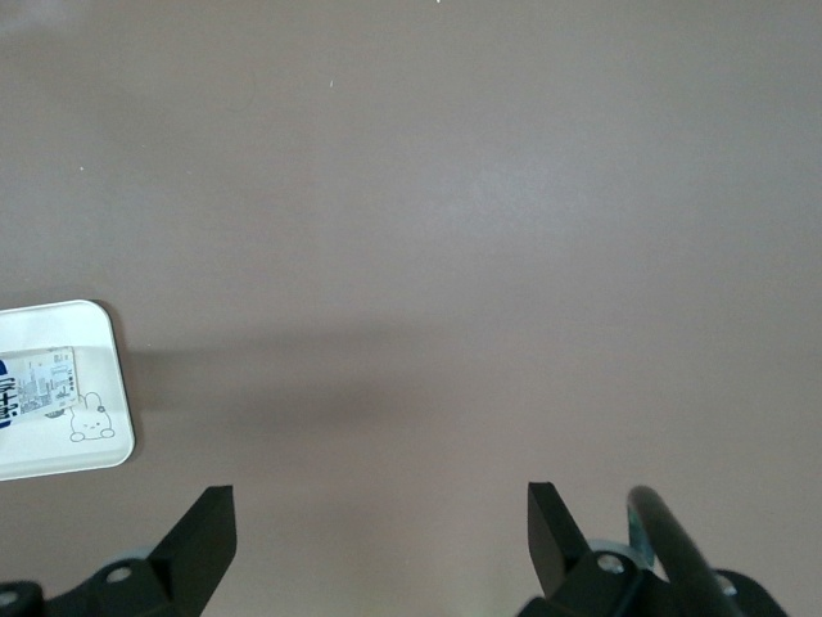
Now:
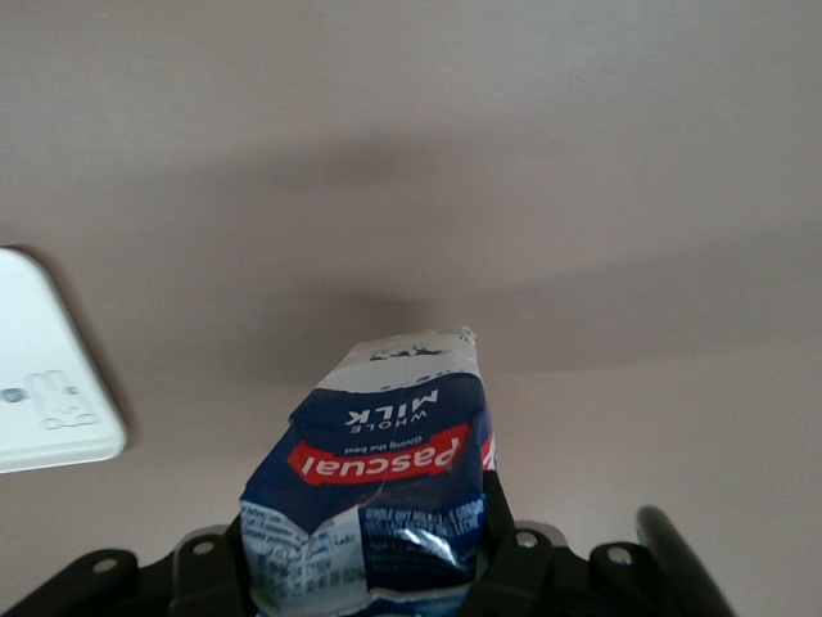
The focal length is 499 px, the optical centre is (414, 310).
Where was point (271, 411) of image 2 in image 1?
[247, 432]
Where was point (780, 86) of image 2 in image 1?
[557, 237]
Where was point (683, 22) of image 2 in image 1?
[504, 202]
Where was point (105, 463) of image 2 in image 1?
[108, 475]
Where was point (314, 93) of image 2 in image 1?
[304, 223]
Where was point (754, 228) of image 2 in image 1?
[557, 314]
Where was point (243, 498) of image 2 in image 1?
on the gripper
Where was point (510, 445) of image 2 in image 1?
[416, 462]
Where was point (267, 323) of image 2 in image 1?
[255, 363]
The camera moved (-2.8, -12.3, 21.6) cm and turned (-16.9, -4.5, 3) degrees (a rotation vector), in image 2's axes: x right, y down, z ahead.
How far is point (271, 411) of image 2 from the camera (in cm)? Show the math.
Same point in image 1: (247, 432)
Lens distortion: small
With the camera's turn undone = (247, 432) rotated by (16.9, 4.5, -3) degrees = (296, 289)
Shift in y = 289 - 411 = -122 px
Pixels from centre = 289 - 310 = -21 px
Depth = (focal length · move down - pixels from centre · move ahead) / shift = (499 · (-12.3) - (-21) · 21.6) / (-122) = (-6137.7 - (-453.6)) / (-122) = -5684.1 / (-122) = 46.6 cm
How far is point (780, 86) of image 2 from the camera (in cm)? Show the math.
Same point in image 1: (557, 237)
Lens distortion: small
With the camera's turn undone = (557, 237) rotated by (16.9, 4.5, -3) degrees = (608, 61)
Shift in x = 608 - 780 = -172 px
Pixels from centre = 608 - 414 = 194 px
Depth = (focal length · move right - pixels from centre · move ahead) / shift = (499 · (-2.8) - 194 · 21.6) / (-172) = (-1397.2 - 4190.4) / (-172) = -5587.6 / (-172) = 32.5 cm
